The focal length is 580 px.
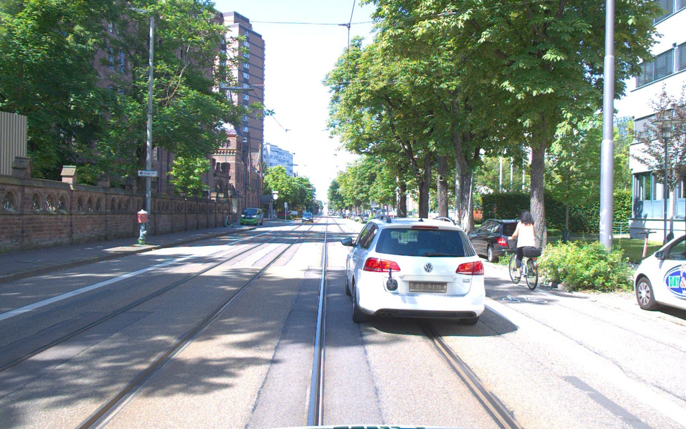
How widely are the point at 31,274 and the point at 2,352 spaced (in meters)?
8.60

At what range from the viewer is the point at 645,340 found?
7.31m

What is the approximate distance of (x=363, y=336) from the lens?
280 inches

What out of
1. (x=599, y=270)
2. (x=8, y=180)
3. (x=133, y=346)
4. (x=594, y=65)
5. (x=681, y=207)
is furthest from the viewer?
(x=681, y=207)

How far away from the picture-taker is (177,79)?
126 ft

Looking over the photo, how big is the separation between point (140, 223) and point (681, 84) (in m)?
28.9

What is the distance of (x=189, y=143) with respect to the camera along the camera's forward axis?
35.7m

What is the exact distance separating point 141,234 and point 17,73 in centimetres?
980

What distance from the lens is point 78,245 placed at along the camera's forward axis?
21.6 metres

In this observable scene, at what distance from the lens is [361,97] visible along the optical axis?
3244 centimetres

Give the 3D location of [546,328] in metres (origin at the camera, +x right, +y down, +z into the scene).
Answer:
(2.75, 1.55, 8.01)

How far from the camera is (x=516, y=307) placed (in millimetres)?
9780

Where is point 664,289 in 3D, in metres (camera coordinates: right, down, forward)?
(5.31, 1.25, 9.70)

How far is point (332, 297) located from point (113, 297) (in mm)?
3774

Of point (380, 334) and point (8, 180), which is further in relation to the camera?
point (8, 180)

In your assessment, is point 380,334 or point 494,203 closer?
point 380,334

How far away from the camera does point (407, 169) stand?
4670cm

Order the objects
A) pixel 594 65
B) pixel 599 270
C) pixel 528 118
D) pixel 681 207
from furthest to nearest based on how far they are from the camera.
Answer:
1. pixel 681 207
2. pixel 528 118
3. pixel 594 65
4. pixel 599 270

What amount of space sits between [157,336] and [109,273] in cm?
776

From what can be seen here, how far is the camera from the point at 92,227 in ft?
77.2

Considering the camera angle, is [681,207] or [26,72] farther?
[681,207]

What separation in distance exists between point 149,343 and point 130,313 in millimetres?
2134

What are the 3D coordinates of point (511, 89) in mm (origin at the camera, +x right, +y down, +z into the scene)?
(4428, -3133, 15639)
